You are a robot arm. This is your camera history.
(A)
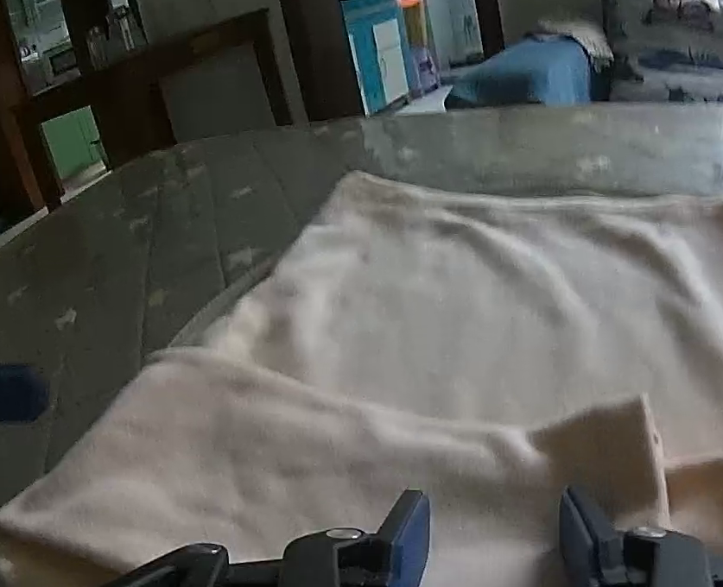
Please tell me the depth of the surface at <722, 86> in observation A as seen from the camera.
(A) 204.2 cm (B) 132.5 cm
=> B
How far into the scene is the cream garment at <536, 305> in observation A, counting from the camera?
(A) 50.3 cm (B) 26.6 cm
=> B
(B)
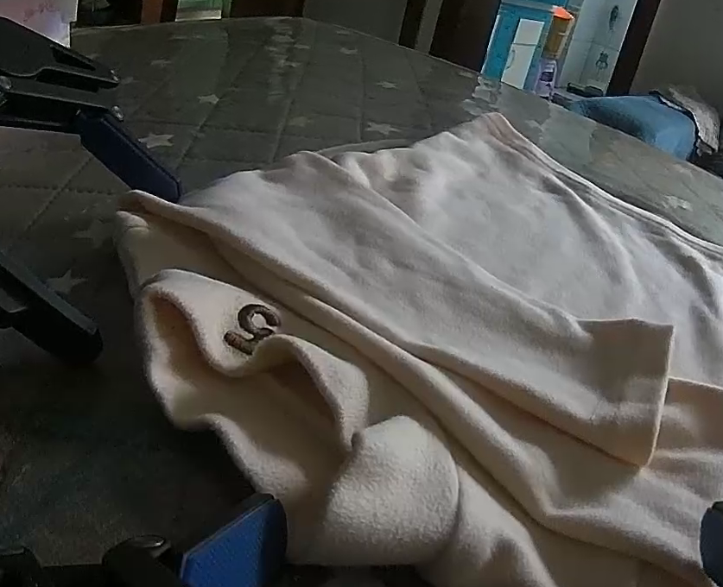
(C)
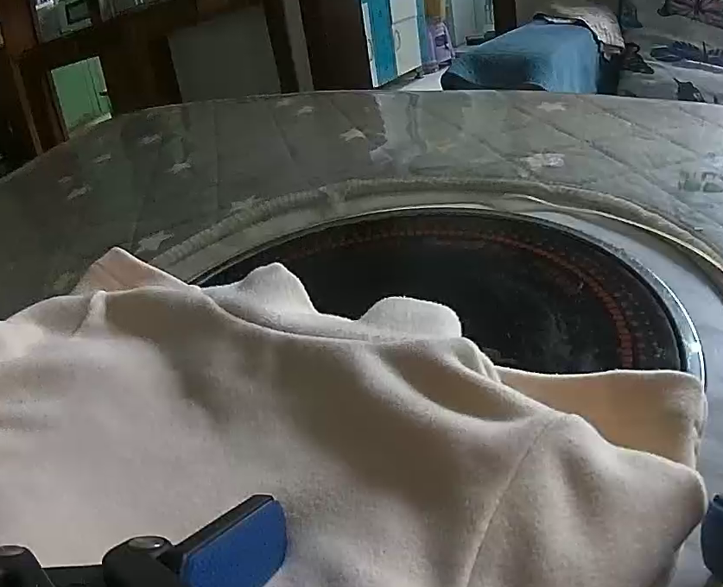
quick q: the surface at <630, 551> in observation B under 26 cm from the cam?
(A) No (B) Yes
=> B
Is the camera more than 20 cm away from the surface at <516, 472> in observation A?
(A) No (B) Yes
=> A
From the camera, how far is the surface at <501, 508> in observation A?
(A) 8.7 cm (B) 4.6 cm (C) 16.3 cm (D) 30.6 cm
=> C
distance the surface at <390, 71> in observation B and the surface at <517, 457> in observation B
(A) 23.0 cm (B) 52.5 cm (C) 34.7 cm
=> B
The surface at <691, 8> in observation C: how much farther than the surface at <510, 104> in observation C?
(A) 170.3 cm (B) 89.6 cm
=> B
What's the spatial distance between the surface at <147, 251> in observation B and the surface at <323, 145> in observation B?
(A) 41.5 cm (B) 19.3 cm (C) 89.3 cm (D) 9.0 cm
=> B
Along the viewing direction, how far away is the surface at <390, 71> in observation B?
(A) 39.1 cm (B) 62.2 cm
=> B
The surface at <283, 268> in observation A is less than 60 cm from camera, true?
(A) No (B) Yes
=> B
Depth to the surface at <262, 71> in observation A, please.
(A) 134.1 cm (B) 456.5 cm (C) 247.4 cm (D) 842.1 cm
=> C
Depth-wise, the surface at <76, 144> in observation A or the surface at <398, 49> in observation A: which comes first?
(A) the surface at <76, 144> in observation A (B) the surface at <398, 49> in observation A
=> B
